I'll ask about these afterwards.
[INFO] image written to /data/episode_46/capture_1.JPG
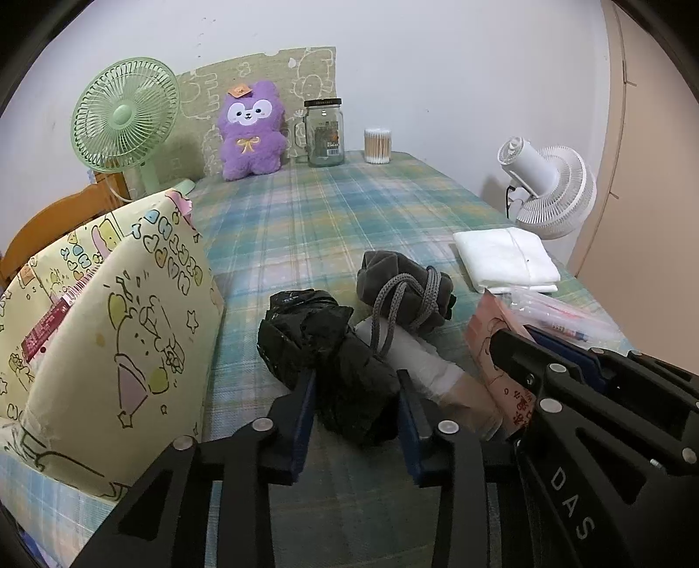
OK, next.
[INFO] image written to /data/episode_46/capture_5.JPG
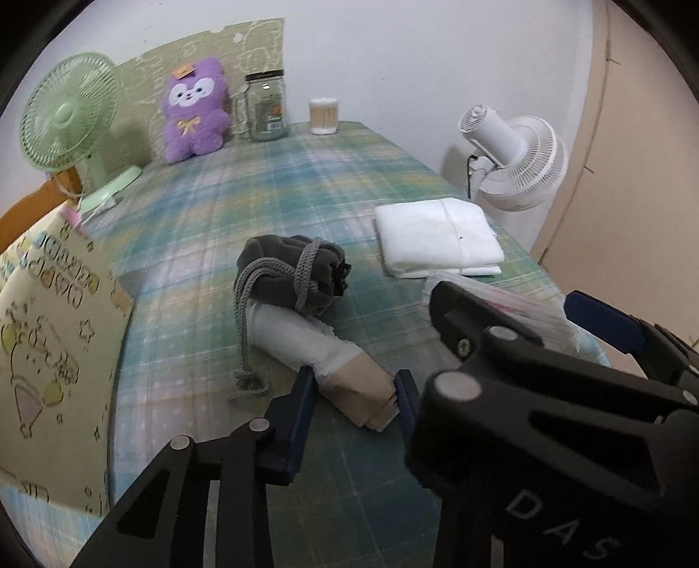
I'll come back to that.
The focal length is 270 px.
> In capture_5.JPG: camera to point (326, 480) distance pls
99 mm
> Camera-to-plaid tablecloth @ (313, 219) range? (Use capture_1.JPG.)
296 mm
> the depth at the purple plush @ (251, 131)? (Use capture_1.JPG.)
413 mm
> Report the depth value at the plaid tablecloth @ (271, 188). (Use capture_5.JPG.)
270 mm
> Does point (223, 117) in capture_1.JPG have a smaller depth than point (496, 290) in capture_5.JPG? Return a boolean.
false
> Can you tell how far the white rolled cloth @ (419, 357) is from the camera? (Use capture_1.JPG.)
137 mm
